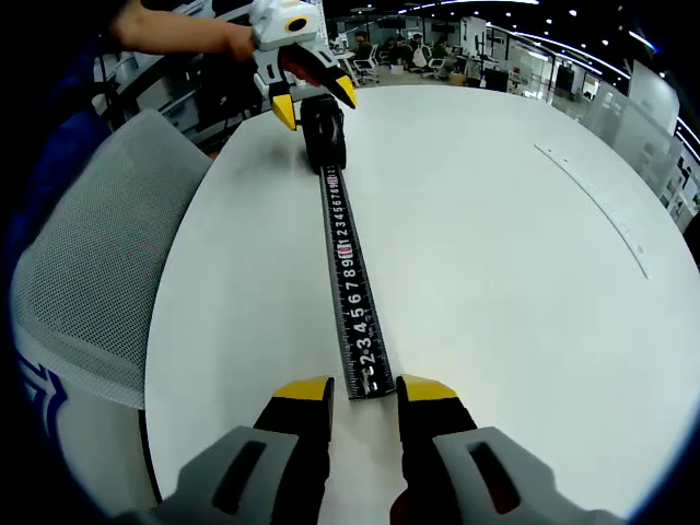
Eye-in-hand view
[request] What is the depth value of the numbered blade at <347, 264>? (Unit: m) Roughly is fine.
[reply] 0.16 m
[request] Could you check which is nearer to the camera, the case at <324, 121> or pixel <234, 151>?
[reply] the case at <324, 121>
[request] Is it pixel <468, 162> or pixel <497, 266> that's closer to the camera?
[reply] pixel <497, 266>
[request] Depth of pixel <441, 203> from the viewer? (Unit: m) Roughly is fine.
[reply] 0.21 m
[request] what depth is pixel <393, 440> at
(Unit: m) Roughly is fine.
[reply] 0.11 m
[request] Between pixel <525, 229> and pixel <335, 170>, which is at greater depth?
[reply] pixel <335, 170>
